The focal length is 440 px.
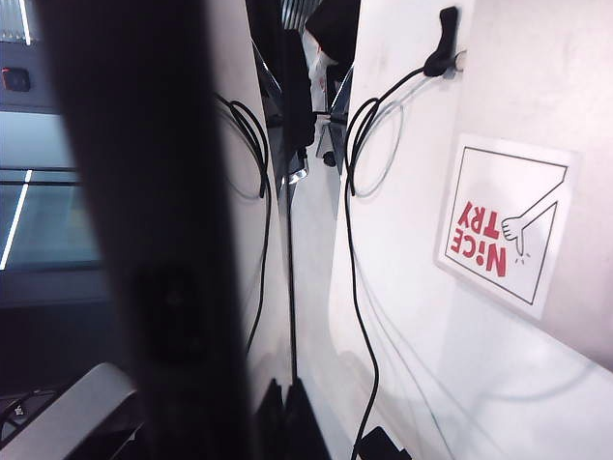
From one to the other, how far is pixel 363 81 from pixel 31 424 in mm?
405

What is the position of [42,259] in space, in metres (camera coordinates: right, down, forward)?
(-1.961, 0.219, 3.310)

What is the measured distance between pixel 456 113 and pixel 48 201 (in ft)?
12.43

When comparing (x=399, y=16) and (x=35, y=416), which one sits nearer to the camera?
(x=35, y=416)

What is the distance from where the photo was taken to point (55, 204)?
11.388ft

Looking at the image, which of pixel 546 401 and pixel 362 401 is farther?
pixel 362 401

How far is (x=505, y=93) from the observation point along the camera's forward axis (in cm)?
25.6

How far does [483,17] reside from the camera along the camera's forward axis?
0.27 metres

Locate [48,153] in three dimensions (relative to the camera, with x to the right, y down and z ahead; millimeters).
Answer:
(-1876, -560, 3244)

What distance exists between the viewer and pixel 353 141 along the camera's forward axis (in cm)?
47.5

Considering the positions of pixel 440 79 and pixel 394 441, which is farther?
pixel 394 441

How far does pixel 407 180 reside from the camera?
37.9cm

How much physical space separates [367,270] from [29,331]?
2.71 metres

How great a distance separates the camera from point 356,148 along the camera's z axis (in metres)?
0.47

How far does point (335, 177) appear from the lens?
202.1 cm

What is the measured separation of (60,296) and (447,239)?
314.7 centimetres

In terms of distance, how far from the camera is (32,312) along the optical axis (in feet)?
8.80
